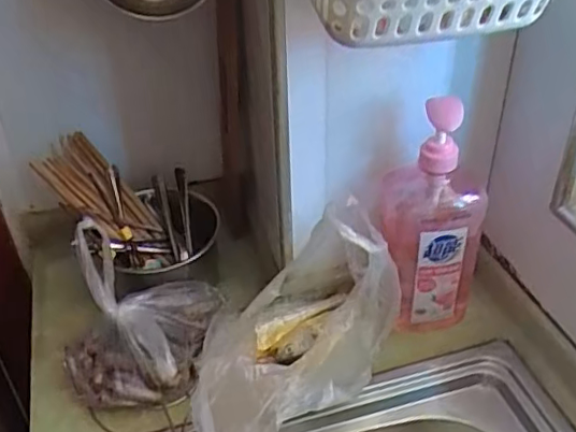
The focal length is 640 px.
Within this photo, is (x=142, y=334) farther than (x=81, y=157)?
No

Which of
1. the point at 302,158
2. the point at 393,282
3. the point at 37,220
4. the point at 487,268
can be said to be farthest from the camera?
the point at 37,220

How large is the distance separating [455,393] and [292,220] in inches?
9.84

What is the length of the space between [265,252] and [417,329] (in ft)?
0.670

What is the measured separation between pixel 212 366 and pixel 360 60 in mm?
307

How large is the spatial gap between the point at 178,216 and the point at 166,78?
19.6cm

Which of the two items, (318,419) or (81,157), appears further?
(81,157)

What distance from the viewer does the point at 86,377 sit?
0.646 metres

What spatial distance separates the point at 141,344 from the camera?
2.071ft

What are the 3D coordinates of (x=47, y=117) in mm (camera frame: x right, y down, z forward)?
(-382, -157, 1006)

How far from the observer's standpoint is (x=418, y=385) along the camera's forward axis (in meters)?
0.680

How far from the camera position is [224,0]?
680 millimetres

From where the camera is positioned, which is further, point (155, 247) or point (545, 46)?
point (155, 247)

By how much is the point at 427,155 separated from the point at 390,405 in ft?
0.851

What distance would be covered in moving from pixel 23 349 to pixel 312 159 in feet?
2.104

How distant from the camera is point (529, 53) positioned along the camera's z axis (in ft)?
2.010

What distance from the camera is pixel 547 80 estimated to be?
0.634 metres

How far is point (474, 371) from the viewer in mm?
690

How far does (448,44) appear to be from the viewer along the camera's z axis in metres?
0.595

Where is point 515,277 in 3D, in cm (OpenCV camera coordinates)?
(26.0, 7.1, 74.1)

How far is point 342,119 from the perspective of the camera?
25.28 inches

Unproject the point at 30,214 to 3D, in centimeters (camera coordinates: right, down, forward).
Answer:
(-35.3, -0.2, 86.4)

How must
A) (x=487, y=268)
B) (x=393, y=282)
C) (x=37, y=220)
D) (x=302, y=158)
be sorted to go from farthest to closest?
1. (x=37, y=220)
2. (x=487, y=268)
3. (x=302, y=158)
4. (x=393, y=282)
